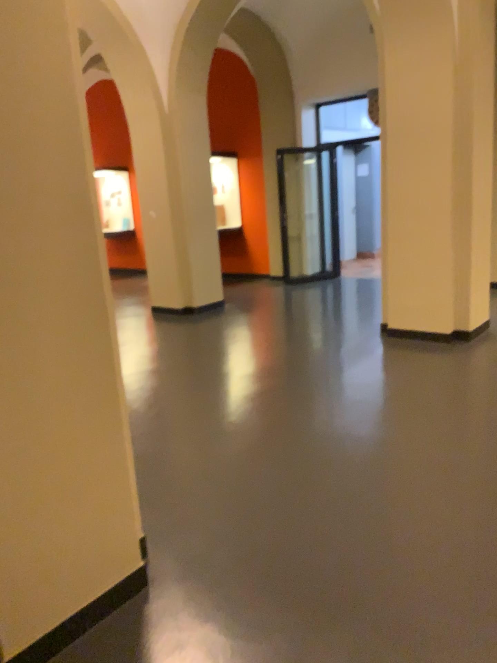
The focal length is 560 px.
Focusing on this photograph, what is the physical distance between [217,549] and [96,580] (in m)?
0.55

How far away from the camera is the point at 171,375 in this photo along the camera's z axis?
4.57 m

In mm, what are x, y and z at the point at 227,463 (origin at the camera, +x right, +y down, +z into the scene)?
(-106, 753, 3012)

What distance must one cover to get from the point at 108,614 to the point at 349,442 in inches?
65.5

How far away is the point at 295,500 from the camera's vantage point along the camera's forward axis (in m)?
2.61

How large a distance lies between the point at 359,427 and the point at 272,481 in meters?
0.82

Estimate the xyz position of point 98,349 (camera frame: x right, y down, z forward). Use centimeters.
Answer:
(-49, 8, 183)

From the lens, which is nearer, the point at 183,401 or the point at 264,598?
the point at 264,598

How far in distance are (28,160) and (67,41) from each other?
0.43 meters

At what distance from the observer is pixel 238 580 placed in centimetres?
208

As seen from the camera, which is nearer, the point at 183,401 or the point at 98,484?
the point at 98,484

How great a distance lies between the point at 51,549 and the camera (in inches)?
68.7

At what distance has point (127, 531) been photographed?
6.57 ft

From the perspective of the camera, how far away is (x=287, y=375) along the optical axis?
441 cm

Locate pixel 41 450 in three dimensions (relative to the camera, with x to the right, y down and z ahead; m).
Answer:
(-0.62, 0.38, 1.69)

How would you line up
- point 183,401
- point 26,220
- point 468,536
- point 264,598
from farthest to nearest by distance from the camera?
point 183,401 → point 468,536 → point 264,598 → point 26,220

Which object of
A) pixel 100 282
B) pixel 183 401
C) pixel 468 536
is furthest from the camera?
pixel 183 401

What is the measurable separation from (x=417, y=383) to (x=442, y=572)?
7.04ft

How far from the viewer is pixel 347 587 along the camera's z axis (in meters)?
2.00

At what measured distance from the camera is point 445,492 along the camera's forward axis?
2.57m

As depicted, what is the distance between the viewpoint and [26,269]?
1.60 meters

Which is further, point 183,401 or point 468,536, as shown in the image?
point 183,401

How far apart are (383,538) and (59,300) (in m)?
1.57
